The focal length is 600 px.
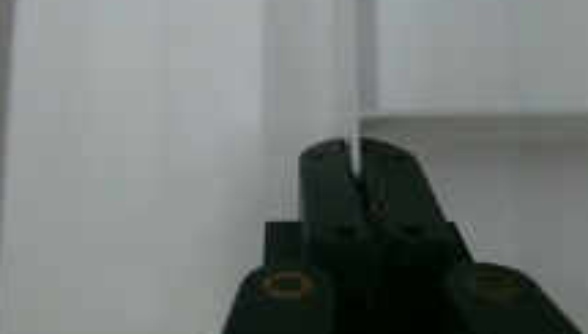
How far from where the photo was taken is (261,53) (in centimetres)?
16.5

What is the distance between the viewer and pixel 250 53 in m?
0.165

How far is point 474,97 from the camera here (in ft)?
0.523

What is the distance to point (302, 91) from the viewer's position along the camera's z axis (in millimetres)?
163

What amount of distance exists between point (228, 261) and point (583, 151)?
9.7cm

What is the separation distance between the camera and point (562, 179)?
0.503 ft

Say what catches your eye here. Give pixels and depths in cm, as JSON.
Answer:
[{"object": "inner tray", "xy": [121, 102], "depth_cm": 16.3}]

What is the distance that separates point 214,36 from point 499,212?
90 millimetres

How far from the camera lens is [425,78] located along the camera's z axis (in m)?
0.160

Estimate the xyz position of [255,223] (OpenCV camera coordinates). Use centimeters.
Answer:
(-1.0, 1.5, 15.7)

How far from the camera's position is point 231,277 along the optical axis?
6.05 inches

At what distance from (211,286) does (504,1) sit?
111mm

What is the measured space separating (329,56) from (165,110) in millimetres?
48

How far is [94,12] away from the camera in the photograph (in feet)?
0.547

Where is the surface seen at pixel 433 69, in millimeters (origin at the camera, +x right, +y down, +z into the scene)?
(38, -26, 161)
